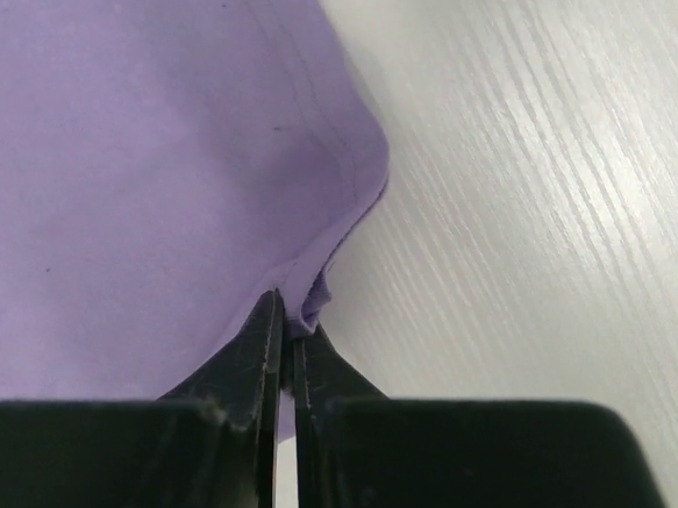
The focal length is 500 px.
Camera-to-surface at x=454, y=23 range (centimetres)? 15.9
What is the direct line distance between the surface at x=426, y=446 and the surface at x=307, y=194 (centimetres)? 15.1
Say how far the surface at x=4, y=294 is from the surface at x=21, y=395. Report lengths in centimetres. 5.1
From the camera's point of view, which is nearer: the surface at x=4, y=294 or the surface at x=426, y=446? surface at x=426, y=446
